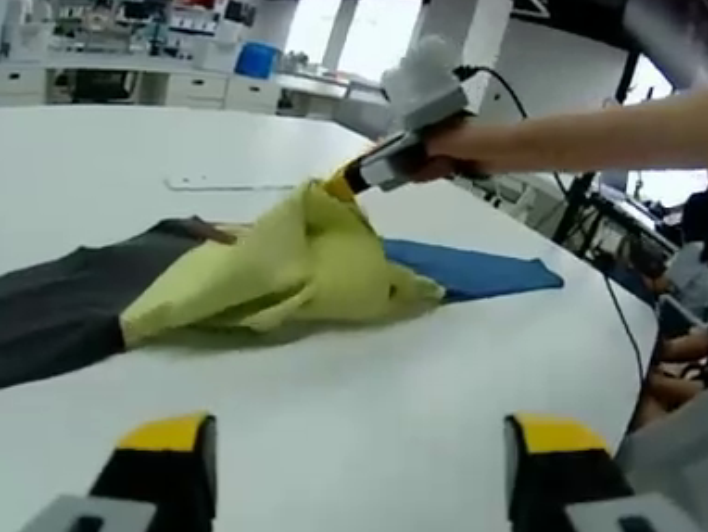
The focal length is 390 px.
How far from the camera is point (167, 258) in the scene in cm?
34.1

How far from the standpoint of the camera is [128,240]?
0.350 meters

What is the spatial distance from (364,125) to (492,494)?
2903 millimetres

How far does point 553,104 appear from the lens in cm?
445.8

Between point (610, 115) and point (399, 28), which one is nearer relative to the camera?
point (610, 115)

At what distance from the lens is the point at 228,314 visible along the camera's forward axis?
29.0 cm

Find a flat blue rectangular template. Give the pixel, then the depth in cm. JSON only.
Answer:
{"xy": [479, 267], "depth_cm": 54.7}

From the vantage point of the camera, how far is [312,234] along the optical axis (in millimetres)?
357

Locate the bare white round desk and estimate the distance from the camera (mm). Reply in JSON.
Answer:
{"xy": [358, 377], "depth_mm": 296}

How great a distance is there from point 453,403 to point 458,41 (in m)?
4.780

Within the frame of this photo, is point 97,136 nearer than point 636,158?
No

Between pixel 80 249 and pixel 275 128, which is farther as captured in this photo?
pixel 275 128

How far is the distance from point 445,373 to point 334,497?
0.163m

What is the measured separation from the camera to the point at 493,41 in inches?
165.64

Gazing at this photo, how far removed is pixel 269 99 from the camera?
8.083 ft

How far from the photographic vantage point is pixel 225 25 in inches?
84.67

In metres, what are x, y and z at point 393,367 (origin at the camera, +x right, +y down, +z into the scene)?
(0.033, 0.085, 0.317)

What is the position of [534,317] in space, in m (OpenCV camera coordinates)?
(0.235, 0.069, 0.469)

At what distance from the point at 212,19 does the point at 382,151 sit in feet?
22.253
